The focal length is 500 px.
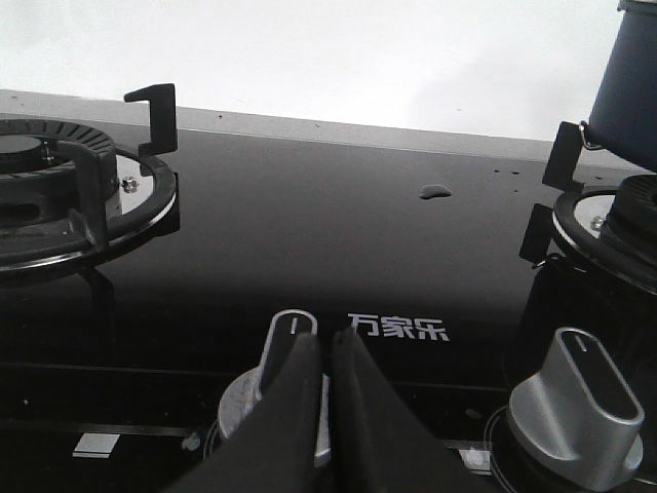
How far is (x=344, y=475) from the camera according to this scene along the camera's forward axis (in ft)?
0.285

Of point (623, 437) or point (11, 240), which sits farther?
point (11, 240)

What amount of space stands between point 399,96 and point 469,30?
3.70 inches

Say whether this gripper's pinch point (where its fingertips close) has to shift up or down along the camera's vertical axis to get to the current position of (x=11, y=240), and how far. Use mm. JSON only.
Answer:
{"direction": "up", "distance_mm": 26}

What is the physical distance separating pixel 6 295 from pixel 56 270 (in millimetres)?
25

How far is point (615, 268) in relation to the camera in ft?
0.979

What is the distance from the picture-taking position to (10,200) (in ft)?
0.850

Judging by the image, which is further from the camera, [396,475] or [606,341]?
[606,341]

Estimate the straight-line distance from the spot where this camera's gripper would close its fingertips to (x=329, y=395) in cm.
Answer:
0.6

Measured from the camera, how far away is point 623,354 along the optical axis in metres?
0.237

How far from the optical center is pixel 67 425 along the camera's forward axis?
0.568 ft

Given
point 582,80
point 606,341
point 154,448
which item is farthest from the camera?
point 582,80

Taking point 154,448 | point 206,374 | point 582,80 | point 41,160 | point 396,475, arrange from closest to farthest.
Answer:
point 396,475, point 154,448, point 206,374, point 41,160, point 582,80

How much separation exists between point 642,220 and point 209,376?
0.270 m

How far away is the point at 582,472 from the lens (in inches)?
6.07

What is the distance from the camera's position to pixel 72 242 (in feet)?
0.841

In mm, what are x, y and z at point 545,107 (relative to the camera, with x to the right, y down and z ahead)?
(239, -131, 564)

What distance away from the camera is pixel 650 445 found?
0.191 meters

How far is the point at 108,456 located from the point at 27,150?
200 millimetres

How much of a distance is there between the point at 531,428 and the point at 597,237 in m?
0.201

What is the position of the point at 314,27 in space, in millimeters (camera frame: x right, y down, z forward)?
(-15, -201, 515)

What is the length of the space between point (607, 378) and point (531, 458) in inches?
1.45

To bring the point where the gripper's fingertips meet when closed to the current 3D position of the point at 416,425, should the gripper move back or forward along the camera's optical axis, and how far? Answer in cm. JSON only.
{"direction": "back", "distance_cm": 3.8}

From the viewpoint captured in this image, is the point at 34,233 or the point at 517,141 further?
the point at 517,141

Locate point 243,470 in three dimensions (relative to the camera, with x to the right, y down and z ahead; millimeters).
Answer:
(-11, 31, 65)

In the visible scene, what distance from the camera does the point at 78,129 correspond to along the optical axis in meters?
0.339

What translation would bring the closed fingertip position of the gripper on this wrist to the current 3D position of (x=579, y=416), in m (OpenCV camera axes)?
(0.076, 0.024, 0.038)
